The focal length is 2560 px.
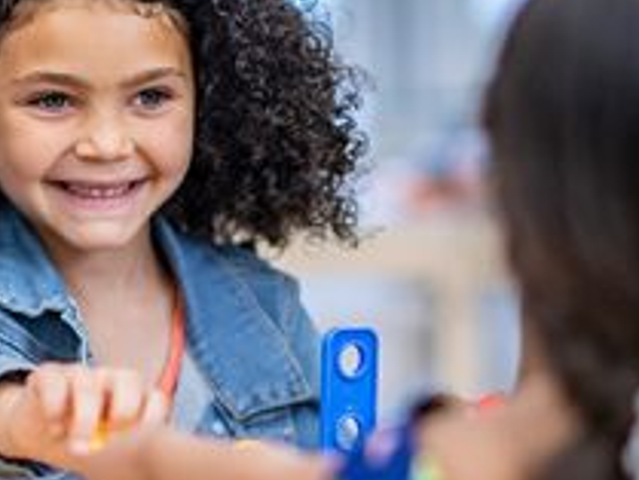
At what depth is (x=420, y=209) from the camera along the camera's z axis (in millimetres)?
5155

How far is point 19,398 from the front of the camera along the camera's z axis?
158 centimetres

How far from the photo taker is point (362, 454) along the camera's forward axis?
118 cm

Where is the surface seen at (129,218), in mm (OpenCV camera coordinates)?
(-142, -16, 1922)

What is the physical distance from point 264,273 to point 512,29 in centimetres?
96

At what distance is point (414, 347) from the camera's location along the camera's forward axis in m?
5.59

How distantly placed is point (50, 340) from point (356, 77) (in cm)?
45

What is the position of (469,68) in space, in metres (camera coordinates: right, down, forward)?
(0.33, -0.38, 5.76)

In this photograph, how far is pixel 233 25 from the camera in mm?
2014

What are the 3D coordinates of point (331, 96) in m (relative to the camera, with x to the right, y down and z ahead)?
(0.01, -0.12, 2.13)

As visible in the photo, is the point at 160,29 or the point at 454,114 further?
the point at 454,114

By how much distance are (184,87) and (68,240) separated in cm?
16

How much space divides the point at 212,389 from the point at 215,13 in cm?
30

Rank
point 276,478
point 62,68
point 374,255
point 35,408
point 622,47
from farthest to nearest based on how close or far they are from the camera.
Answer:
point 374,255 > point 62,68 > point 35,408 > point 276,478 > point 622,47

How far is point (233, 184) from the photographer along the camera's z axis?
6.79ft

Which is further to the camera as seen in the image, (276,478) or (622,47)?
(276,478)

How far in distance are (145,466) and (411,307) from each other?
13.7ft

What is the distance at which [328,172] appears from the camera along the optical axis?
6.99 ft

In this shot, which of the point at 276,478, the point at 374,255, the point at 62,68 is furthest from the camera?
the point at 374,255

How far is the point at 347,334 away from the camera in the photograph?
5.47 ft

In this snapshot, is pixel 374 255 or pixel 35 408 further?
pixel 374 255

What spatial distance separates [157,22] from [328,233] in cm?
34

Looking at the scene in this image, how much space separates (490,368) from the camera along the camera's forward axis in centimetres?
542
